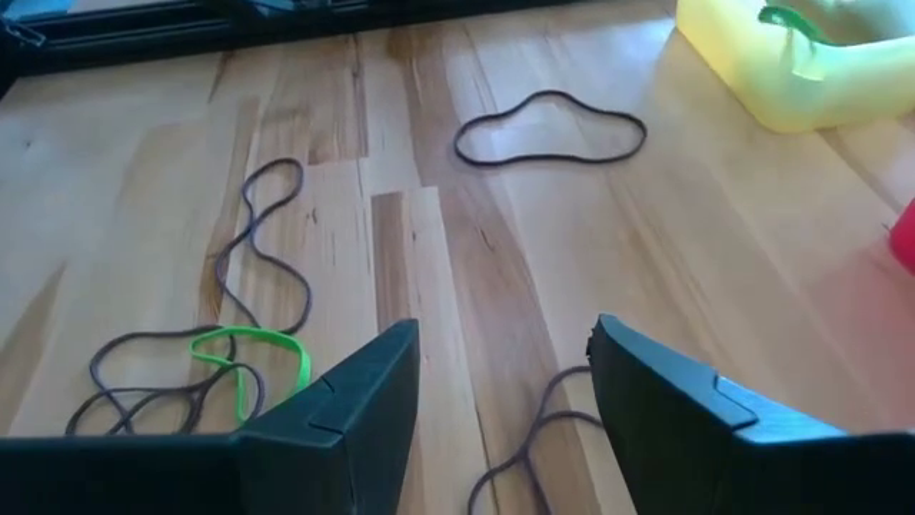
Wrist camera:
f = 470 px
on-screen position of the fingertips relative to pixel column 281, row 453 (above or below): Above
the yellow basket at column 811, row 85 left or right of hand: Right
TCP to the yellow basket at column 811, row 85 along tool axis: 20.7 centimetres
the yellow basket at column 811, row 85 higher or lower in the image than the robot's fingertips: Higher
